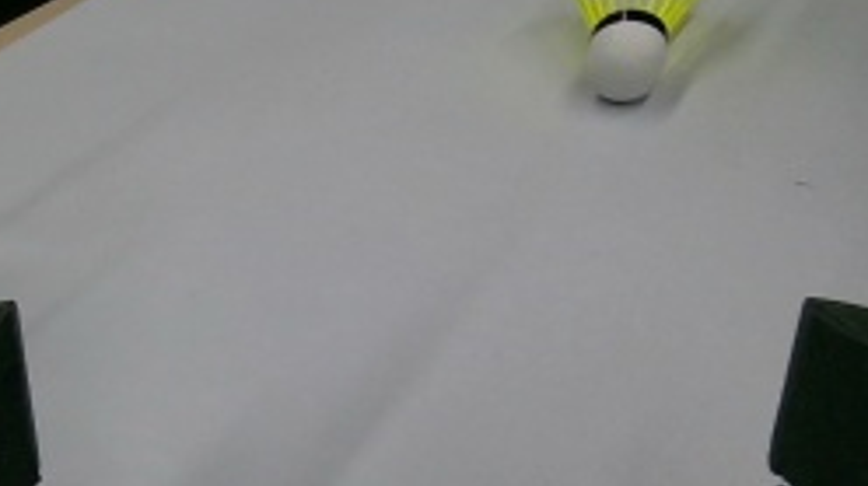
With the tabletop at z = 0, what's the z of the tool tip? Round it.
0.06 meters
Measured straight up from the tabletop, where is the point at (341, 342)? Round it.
0.00 meters
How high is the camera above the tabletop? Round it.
0.14 meters
